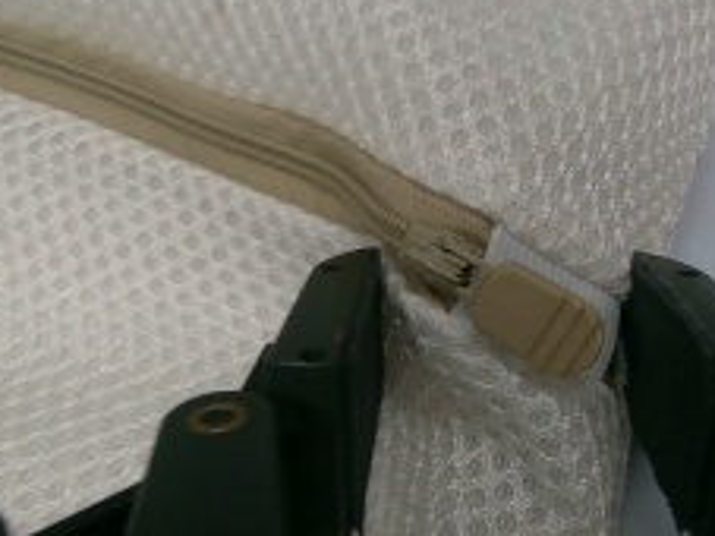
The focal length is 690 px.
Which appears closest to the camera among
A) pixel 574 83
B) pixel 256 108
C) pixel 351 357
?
pixel 351 357

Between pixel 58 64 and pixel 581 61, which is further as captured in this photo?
pixel 58 64

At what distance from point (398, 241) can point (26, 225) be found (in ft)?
0.25

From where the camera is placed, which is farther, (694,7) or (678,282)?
(694,7)

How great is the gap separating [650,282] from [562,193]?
0.069ft

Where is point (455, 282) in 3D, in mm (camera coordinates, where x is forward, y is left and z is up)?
(103, -15, -2)

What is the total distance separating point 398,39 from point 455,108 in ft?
0.06

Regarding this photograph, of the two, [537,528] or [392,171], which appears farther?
[392,171]

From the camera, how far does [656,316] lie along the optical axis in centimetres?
8.7

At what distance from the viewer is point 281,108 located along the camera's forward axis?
132mm

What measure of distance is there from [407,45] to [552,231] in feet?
0.15

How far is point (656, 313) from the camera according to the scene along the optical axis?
0.09 metres

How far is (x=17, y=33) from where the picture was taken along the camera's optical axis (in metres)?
0.16

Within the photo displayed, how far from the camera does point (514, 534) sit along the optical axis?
9.0 cm

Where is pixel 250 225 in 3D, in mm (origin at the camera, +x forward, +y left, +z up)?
(125, 19, 7)

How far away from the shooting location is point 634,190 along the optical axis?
106mm

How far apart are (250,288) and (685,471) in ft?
0.25

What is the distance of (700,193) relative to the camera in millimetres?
114

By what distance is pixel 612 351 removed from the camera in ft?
0.32

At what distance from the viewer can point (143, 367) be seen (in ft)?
0.41

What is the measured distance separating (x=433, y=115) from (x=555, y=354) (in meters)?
0.05

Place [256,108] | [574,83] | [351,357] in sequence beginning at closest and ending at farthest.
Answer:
[351,357], [574,83], [256,108]

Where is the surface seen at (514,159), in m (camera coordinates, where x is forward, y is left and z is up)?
(0.107, -0.025, 0.017)
